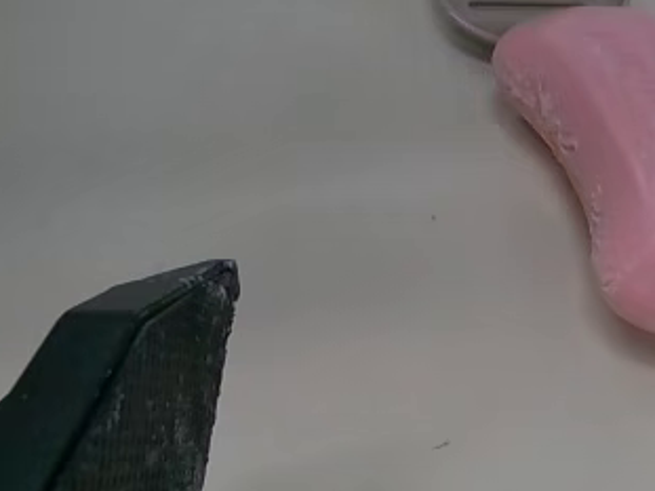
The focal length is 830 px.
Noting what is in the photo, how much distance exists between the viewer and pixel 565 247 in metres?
0.176

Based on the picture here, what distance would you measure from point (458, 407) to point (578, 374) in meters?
0.026

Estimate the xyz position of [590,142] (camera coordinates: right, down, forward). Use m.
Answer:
(0.054, -0.021, 0.164)

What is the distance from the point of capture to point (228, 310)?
0.102 meters

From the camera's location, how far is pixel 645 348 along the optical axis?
15.9 centimetres

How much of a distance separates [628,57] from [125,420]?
0.144 m

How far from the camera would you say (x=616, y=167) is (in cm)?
15.7

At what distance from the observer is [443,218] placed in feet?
0.598

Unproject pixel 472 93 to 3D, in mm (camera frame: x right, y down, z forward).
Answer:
(38, -39, 208)

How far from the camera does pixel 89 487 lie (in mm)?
65

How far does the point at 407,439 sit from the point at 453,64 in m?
0.110

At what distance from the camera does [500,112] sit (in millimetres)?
204

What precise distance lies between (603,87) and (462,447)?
81 mm

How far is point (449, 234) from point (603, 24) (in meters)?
0.061

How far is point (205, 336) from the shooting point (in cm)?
9.4

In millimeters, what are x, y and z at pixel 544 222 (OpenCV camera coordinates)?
(49, -5, 182)

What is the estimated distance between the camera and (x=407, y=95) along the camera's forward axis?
208mm
